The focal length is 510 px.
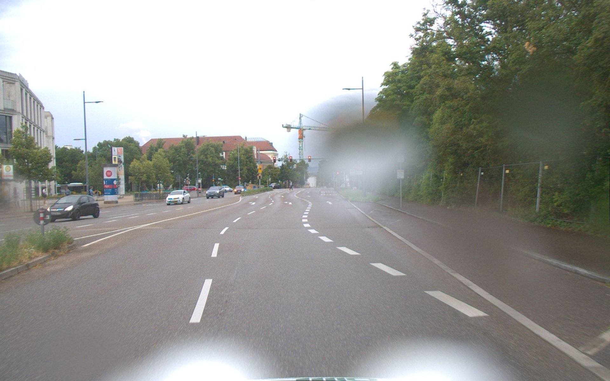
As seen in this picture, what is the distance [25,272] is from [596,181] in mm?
13761

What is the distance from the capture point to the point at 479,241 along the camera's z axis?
13.2 metres

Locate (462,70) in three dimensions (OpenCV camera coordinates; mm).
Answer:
(7165, -5228, 24165)

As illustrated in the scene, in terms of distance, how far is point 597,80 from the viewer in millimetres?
13596

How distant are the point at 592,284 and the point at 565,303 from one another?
1369 millimetres

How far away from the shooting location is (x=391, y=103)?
4528cm

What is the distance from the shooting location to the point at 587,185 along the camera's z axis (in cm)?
1389

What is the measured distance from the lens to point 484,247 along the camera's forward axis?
12.1m

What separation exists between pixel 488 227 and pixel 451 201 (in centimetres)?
1151

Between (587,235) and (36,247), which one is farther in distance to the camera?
(587,235)

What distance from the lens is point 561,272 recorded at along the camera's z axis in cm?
870

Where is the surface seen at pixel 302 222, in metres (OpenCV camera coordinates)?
(-0.33, 1.44, 22.26)

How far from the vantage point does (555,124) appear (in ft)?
45.3

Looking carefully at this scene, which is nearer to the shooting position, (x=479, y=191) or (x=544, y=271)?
(x=544, y=271)

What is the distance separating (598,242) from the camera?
11.4 metres

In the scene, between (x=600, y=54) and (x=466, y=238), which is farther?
(x=466, y=238)

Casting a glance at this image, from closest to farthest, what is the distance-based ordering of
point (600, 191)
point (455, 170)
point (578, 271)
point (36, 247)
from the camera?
1. point (578, 271)
2. point (36, 247)
3. point (600, 191)
4. point (455, 170)

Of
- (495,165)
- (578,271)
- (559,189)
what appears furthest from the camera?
(495,165)

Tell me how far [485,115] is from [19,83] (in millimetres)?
62179

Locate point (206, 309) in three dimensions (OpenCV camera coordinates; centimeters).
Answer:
(-132, 148, 655)

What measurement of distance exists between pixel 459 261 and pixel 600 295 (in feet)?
10.6

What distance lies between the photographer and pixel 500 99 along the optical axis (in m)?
22.0

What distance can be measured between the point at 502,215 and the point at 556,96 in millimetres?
7145
